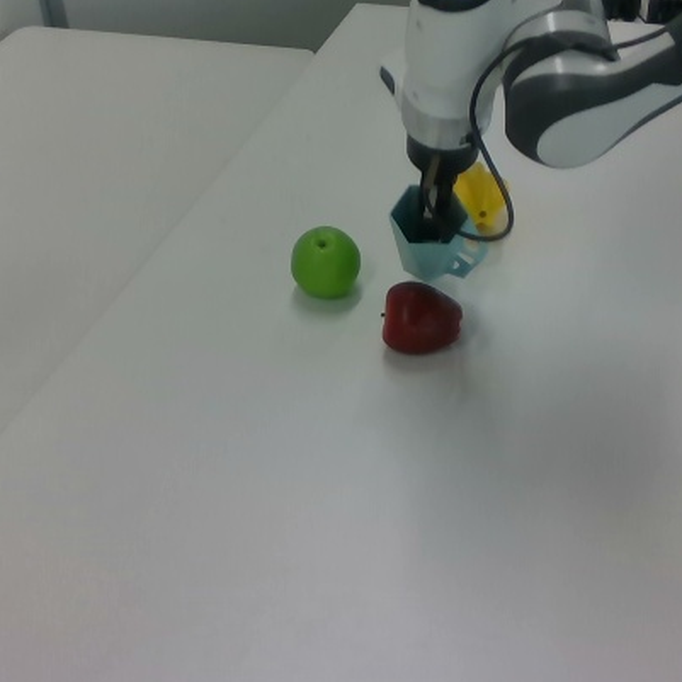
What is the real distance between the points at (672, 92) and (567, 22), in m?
0.106
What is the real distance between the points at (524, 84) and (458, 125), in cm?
10.5
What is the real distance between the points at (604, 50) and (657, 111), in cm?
6.8
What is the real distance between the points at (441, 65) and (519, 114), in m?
0.084
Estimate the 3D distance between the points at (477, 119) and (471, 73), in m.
0.070
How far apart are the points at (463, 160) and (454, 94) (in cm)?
10.9
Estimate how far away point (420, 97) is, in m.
0.945
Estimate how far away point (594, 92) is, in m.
0.827
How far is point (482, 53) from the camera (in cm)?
88.2
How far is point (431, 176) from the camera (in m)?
1.039
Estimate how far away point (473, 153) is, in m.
1.025
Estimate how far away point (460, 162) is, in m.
1.019
